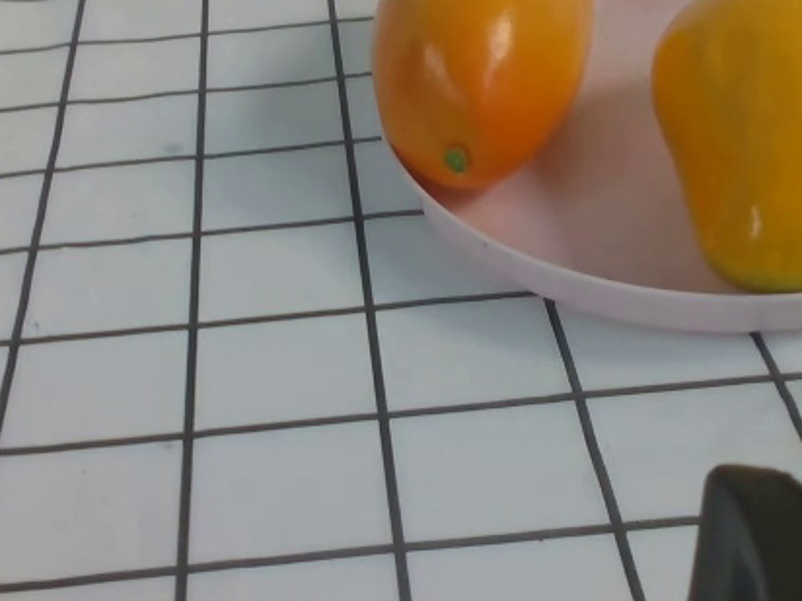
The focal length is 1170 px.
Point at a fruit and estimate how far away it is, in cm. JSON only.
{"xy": [483, 32], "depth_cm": 30.6}
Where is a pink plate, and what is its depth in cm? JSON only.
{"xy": [590, 230], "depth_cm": 33.2}
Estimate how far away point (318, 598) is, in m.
0.253
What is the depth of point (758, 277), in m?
0.286
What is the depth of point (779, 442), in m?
0.274
